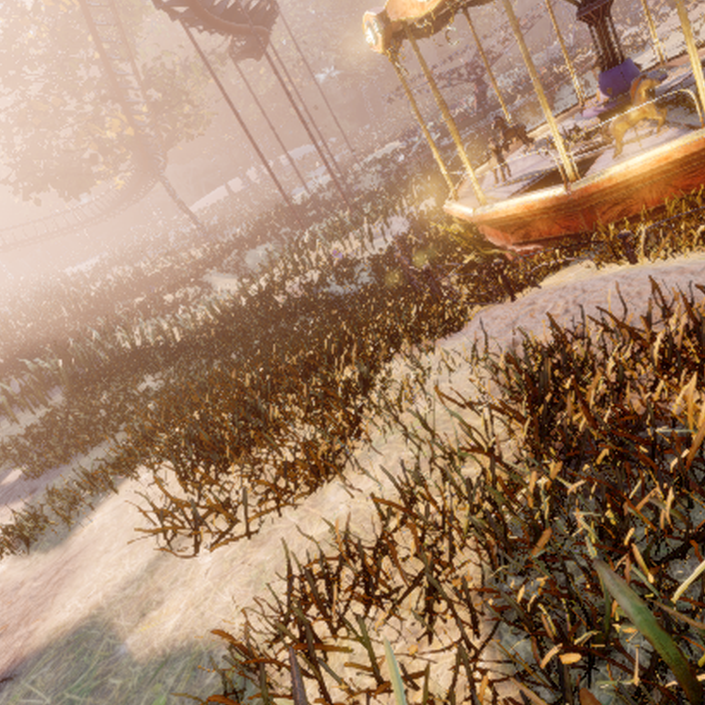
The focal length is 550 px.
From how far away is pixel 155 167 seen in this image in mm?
40749

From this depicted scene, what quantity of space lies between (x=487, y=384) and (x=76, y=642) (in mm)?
4258

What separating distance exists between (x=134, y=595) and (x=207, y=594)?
0.97 meters

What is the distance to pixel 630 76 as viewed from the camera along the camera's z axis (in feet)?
33.1

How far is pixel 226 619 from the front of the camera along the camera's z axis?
4.02 metres

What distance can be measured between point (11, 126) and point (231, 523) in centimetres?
4423

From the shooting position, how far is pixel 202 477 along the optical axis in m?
5.89

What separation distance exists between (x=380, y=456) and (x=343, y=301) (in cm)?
970

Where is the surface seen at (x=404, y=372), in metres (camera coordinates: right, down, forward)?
(0.64, 0.24, 6.51)

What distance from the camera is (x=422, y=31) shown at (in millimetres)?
12620

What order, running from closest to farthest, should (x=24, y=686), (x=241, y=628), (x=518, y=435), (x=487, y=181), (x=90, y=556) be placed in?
(x=241, y=628) < (x=518, y=435) < (x=24, y=686) < (x=90, y=556) < (x=487, y=181)

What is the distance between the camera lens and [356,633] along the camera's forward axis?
121 inches

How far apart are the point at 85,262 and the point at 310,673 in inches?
2749

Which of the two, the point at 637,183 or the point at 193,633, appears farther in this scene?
the point at 637,183

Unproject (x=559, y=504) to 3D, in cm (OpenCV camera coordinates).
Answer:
(122, 89, 315)

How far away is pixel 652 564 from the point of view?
2603 millimetres

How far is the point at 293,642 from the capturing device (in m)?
3.32

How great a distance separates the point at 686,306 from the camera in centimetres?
401

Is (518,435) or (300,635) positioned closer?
(300,635)

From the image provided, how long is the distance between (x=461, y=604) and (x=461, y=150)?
8455 millimetres

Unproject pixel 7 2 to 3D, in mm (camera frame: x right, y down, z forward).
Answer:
(-22127, -22609, 37280)

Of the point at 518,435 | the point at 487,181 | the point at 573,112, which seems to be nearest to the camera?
the point at 518,435

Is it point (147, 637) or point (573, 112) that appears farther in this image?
point (573, 112)
